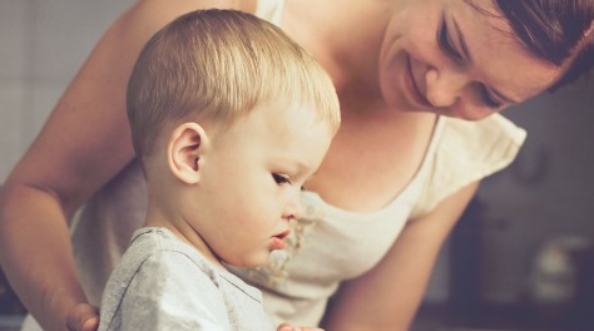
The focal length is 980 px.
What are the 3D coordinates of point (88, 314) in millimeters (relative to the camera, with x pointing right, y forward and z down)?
(-162, 767, 116)

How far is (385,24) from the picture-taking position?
1.09 meters

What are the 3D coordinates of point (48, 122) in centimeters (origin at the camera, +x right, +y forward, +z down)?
(-26, 103, -4)

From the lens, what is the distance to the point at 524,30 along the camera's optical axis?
926 millimetres

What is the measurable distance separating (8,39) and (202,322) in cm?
210

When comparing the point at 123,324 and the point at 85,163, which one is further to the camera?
the point at 85,163

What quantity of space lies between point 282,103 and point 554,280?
157 centimetres

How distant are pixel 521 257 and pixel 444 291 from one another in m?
0.21

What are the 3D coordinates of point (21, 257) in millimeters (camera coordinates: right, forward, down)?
(-267, 964, 90)

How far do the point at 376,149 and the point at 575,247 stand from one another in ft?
3.87

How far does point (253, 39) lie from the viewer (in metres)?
0.78

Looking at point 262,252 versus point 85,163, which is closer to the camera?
point 262,252

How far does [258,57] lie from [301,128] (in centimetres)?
6

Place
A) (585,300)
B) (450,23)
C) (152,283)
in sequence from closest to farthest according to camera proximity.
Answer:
(152,283) → (450,23) → (585,300)

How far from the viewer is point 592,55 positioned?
1.00m

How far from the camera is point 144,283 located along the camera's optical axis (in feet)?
2.25

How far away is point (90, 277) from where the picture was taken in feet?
3.72

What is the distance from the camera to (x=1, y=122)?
2597 mm

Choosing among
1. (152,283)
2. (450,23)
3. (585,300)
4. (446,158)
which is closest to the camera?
(152,283)

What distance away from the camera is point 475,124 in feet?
4.16

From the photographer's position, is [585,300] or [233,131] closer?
[233,131]

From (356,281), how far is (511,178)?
117 centimetres

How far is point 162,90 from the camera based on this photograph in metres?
0.77
